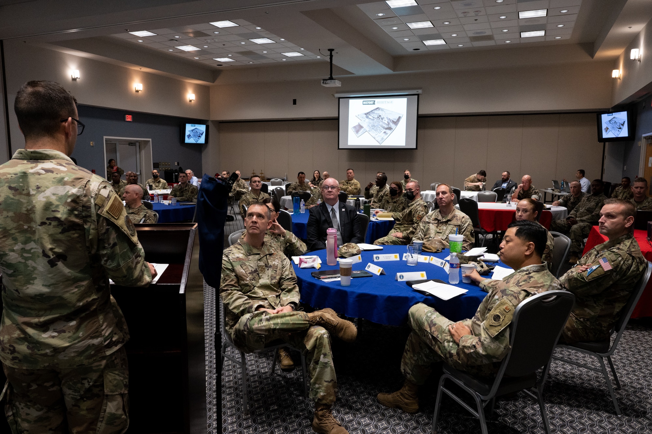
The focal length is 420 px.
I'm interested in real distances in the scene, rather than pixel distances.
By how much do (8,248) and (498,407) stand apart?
113 inches

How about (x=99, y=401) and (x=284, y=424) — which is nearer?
(x=99, y=401)

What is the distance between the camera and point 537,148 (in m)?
12.7

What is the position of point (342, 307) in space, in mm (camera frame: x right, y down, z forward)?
(107, 602, 2811)

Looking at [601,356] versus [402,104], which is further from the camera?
[402,104]

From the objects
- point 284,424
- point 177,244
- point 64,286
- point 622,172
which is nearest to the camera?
point 64,286

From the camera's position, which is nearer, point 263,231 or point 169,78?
point 263,231

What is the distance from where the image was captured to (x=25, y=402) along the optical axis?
1570 mm

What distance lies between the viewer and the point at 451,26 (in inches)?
366

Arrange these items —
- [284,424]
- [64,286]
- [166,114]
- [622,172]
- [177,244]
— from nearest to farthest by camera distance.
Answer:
[64,286] < [177,244] < [284,424] < [622,172] < [166,114]

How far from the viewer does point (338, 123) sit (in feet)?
46.1

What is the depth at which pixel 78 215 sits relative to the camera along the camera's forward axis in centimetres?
144

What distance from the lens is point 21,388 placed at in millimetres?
1551

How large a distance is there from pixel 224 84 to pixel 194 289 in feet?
47.0

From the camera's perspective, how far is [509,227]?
2.48 metres

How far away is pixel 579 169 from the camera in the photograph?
12.2 meters

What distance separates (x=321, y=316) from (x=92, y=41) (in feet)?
35.7

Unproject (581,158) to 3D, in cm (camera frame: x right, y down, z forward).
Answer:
(740, -170, 1231)

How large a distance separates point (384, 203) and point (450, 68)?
22.2 feet

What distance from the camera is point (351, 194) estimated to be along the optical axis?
10781mm

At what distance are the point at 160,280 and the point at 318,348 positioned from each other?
1.09 m

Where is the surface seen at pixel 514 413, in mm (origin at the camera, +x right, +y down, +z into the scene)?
(1237, 1286, 2783)

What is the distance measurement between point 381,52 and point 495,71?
3441 millimetres
